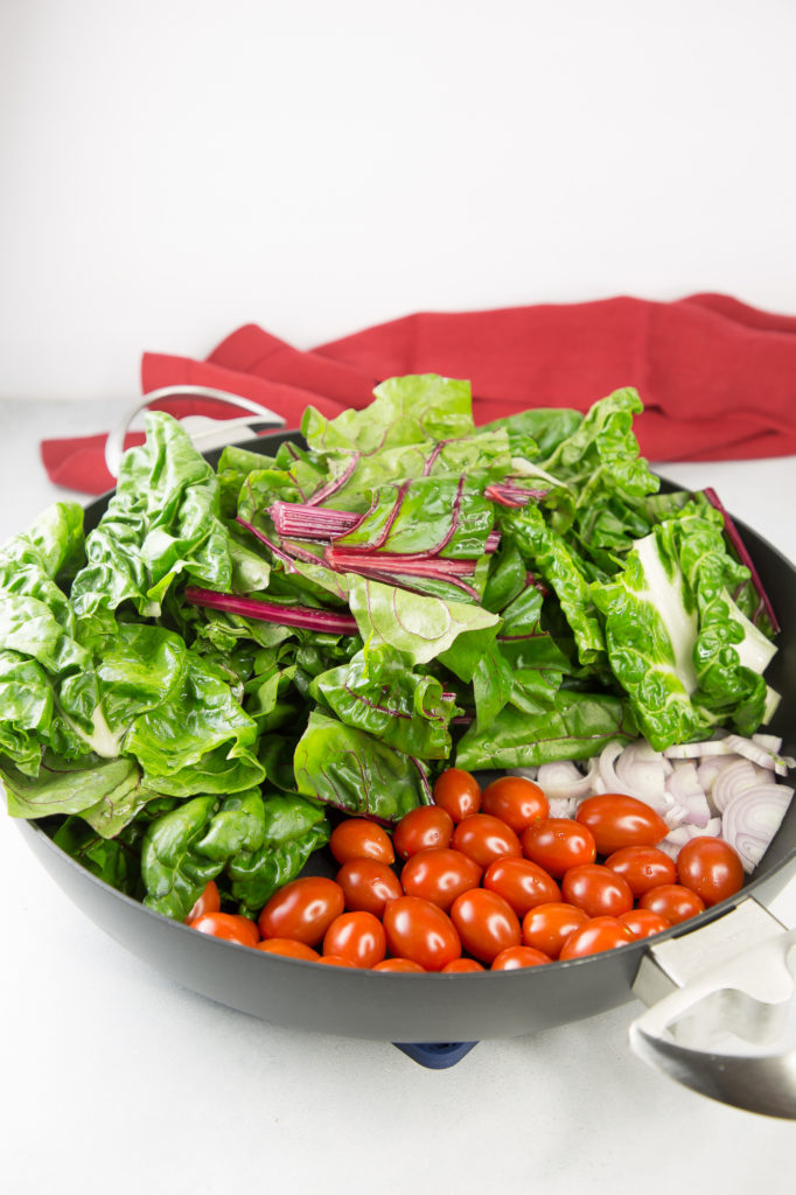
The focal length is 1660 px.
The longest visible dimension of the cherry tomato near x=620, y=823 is 35 mm.
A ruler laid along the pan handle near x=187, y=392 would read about 82 mm.
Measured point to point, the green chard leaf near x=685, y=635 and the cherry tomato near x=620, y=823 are 94 mm apart.
